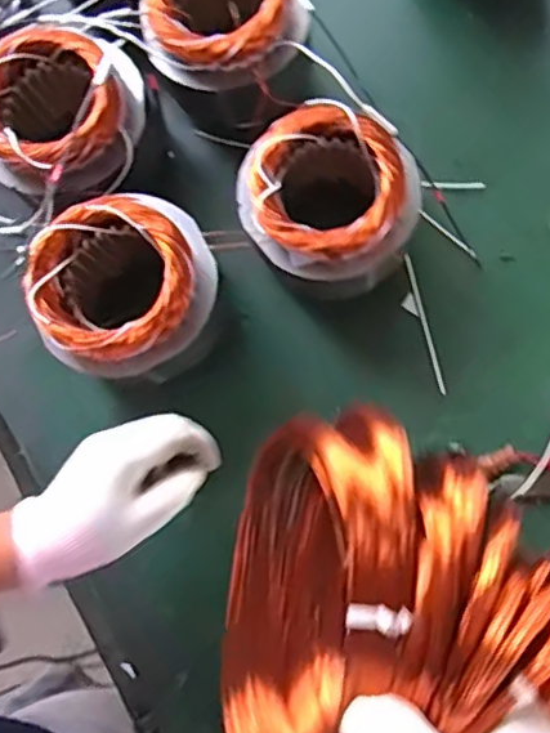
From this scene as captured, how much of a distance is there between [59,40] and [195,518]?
17.44 inches

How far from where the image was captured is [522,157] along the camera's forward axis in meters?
0.698

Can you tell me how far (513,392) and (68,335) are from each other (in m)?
0.401

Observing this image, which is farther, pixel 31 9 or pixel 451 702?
pixel 31 9

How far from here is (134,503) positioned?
51.8cm

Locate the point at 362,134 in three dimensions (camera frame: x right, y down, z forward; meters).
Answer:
(0.072, -0.190, 0.574)

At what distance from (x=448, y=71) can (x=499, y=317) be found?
25.6cm

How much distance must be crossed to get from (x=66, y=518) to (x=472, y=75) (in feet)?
1.822

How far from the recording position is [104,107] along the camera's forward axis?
604mm

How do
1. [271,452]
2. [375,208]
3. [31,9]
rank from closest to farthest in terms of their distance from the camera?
[271,452] < [375,208] < [31,9]

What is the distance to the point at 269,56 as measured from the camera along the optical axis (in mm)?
626

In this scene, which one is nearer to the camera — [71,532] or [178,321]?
[71,532]

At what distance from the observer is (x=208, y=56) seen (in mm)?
612

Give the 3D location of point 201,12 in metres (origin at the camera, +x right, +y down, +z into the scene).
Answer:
(-0.072, -0.347, 0.687)

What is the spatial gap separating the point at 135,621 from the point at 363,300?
0.353 meters

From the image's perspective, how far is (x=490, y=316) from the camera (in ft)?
2.267

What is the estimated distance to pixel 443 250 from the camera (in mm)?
684

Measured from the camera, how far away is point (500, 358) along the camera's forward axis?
0.688 metres

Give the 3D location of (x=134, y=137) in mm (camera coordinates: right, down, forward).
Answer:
(-124, -204, 641)

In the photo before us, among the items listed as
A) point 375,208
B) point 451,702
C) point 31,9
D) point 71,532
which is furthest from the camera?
point 31,9

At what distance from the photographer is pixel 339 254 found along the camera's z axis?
575mm

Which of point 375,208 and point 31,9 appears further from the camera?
point 31,9

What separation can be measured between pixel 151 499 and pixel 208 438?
6.0cm
